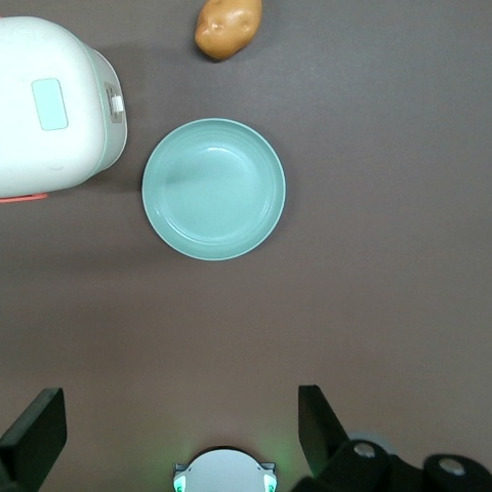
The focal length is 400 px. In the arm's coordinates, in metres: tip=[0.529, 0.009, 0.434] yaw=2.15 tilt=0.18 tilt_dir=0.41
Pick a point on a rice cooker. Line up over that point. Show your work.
Rice cooker: at (7, 108)
Where the gripper would land: (213, 191)
Offset right in the image ≈ -0.184 m
Offset up in the image ≈ 0.114 m
Image right, in the arm's axes = (cos(yaw), sin(yaw)) = (cos(2.15), sin(2.15)) = (-0.547, 0.837)
Image up, in the arm's axes = (-sin(yaw), cos(yaw)) = (-0.837, -0.547)
Move = offset right × image right + offset up × image up = -0.184 × (-0.547, 0.837) + 0.114 × (-0.837, -0.547) = (0.005, -0.216) m
New position = tip + move = (0.529, 0.009) + (0.005, -0.216) = (0.534, -0.207) m
Distance to move = √(0.005² + (-0.216)²) = 0.216 m
Lined up before moving (within 0.02 m)? 0.216 ≥ 0.02, so no
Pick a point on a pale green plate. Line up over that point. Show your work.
Pale green plate: at (214, 189)
Where the gripper would land: (213, 191)
Offset right in the image ≈ 0.001 m
Offset up in the image ≈ 0.004 m
Image right, in the arm's axes = (cos(yaw), sin(yaw)) = (cos(2.15), sin(2.15)) = (-0.547, 0.837)
Image up, in the arm's axes = (-sin(yaw), cos(yaw)) = (-0.837, -0.547)
Move = offset right × image right + offset up × image up = 0.001 × (-0.547, 0.837) + 0.004 × (-0.837, -0.547) = (-0.004, -0.001) m
New position = tip + move = (0.529, 0.009) + (-0.004, -0.001) = (0.525, 0.008) m
Distance to move = √((-0.004)² + (-0.001)²) = 0.004 m
Lined up before moving (within 0.02 m)? 0.004 < 0.02, so yes
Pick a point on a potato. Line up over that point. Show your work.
Potato: at (227, 27)
Where the gripper would land: (213, 191)
Offset right in the image ≈ 0.021 m
Offset up in the image ≈ 0.202 m
Image right, in the arm's axes = (cos(yaw), sin(yaw)) = (cos(2.15), sin(2.15)) = (-0.547, 0.837)
Image up, in the arm's axes = (-sin(yaw), cos(yaw)) = (-0.837, -0.547)
Move = offset right × image right + offset up × image up = 0.021 × (-0.547, 0.837) + 0.202 × (-0.837, -0.547) = (-0.181, -0.093) m
New position = tip + move = (0.529, 0.009) + (-0.181, -0.093) = (0.348, -0.084) m
Distance to move = √((-0.181)² + (-0.093)²) = 0.203 m
Lined up before moving (within 0.02 m)? 0.203 ≥ 0.02, so no
